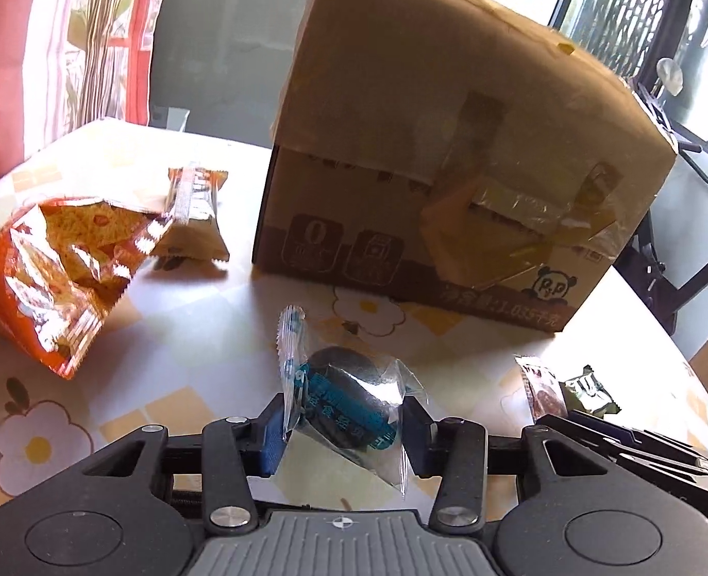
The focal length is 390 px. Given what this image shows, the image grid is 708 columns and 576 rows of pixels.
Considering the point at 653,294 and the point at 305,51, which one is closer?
the point at 305,51

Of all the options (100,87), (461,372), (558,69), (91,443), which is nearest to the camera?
(91,443)

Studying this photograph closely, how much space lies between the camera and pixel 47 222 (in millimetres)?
153

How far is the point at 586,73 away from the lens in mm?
180

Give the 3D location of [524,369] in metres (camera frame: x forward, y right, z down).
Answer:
(0.254, 0.123, 0.057)

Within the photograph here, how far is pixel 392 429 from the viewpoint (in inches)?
4.82

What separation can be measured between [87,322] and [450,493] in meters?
0.159

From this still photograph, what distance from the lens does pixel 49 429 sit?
132 millimetres

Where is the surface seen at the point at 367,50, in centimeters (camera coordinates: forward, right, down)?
(18.4, 0.8, -13.1)

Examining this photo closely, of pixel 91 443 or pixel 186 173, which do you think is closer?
pixel 91 443

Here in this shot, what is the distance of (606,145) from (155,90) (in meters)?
1.469

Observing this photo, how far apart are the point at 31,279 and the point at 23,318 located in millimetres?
23

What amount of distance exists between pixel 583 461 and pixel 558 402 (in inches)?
6.47

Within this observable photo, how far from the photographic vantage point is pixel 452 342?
10.93 inches

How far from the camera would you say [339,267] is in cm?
27.2

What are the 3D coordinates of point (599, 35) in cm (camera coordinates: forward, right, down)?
(135.3, 126.2, -132.0)

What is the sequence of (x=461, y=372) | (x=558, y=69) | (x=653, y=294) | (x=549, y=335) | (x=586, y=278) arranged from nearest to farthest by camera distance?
(x=558, y=69) < (x=461, y=372) < (x=586, y=278) < (x=549, y=335) < (x=653, y=294)

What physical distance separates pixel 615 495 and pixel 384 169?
0.688 feet

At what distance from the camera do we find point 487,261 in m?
0.231

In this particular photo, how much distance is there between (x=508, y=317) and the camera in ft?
1.031

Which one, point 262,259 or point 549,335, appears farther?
point 549,335

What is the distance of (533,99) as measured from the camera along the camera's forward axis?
0.197 m

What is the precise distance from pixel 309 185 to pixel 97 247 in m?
0.132
